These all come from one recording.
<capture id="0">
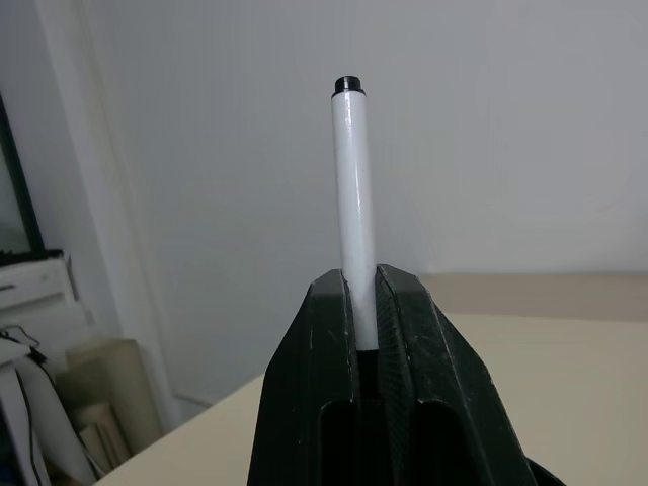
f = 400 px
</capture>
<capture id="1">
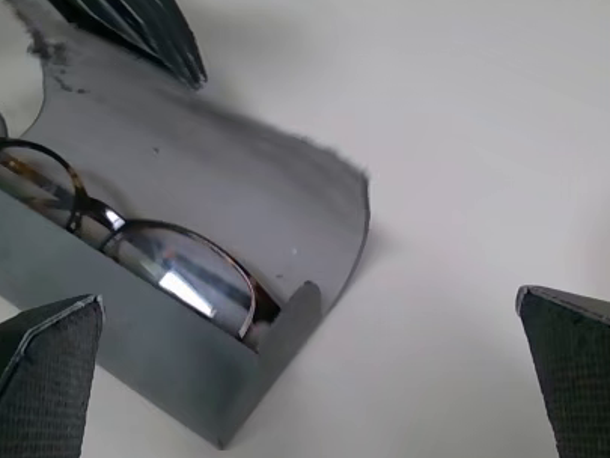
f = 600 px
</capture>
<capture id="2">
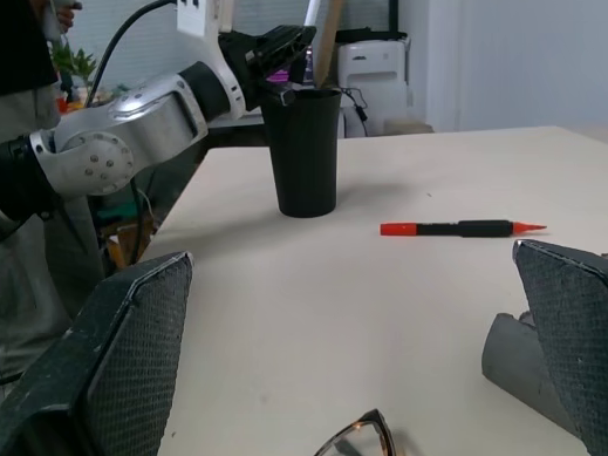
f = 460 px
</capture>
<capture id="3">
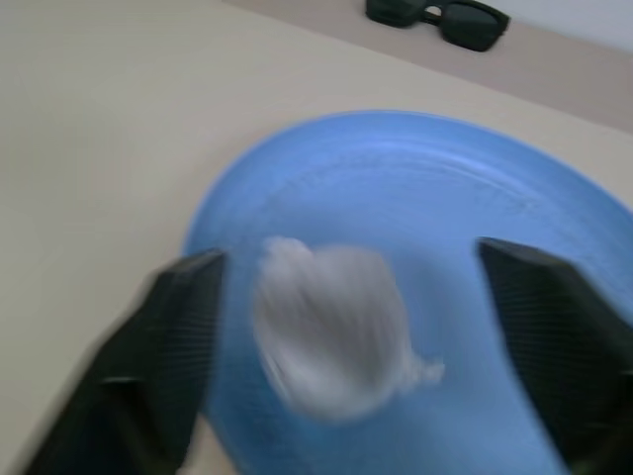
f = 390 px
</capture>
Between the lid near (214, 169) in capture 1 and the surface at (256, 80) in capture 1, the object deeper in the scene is the surface at (256, 80) in capture 1.
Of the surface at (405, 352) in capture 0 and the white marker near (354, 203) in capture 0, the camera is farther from the white marker near (354, 203) in capture 0.
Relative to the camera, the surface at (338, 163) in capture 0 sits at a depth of 10 centimeters.
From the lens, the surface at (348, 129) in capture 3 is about 19 centimeters away.
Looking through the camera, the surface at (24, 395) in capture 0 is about 90 centimeters away.
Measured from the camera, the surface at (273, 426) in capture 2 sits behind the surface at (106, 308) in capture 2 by 15 centimeters.
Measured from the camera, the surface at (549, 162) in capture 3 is 19 centimeters away.
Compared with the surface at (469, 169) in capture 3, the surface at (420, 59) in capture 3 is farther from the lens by 13 centimeters.
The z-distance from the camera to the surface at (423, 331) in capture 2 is 28 centimeters.
